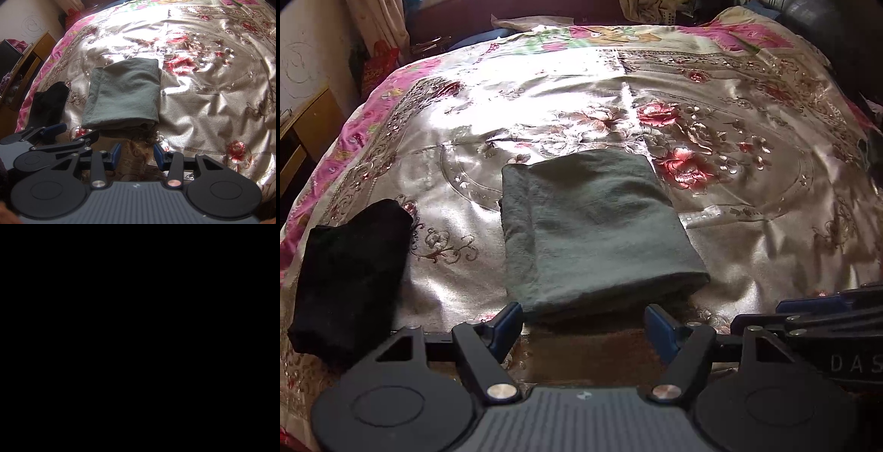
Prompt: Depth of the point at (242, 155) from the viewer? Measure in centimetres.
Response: Estimated at 20.4 cm.

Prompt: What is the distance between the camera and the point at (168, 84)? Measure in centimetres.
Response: Approximately 33.5 cm.

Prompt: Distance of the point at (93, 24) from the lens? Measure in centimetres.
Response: 79.5 cm or so.

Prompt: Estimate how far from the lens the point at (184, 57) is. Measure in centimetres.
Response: It's roughly 37.1 cm from the lens.

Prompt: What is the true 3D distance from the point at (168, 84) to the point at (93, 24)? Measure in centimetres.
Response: About 90.8 cm.

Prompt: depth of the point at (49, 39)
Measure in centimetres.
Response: The depth is 110.0 cm.

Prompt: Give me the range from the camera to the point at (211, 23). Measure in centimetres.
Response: It's about 43.2 cm away.

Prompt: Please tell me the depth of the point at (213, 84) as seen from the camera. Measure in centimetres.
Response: Looks like 30.1 cm.

